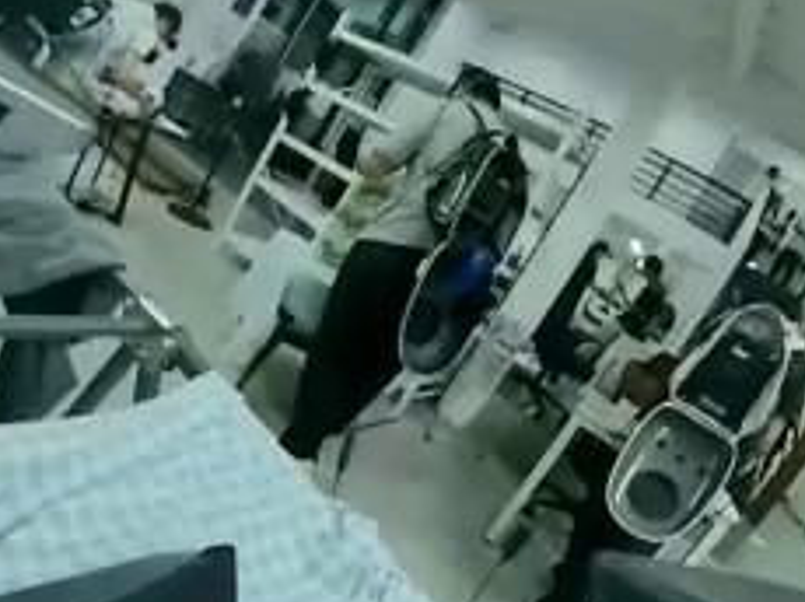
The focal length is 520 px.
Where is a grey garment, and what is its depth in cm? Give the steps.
Pixel: (425, 145)
Endpoints: (375, 239), (455, 99)
Span in pixels = √((455 - 375)² + (239 - 99)²) = 161 px
Physical span ≈ 57.1 cm
Depth = focal length × physical span / span in pixels = 520 × 57.1 / 161 = 184.4 cm
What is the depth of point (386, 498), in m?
2.181
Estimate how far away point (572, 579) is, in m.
1.868
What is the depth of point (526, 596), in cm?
202.4
